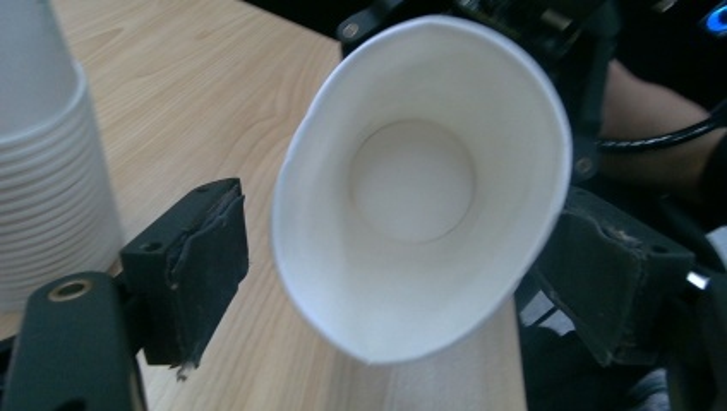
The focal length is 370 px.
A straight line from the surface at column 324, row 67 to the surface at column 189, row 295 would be 37.4 centimetres long.
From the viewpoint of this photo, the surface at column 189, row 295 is 7.4 centimetres away.
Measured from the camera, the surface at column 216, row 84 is 32.5 centimetres away.
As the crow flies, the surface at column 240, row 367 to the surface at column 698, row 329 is 17.9 centimetres.
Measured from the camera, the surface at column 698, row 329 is 6.3 centimetres away.
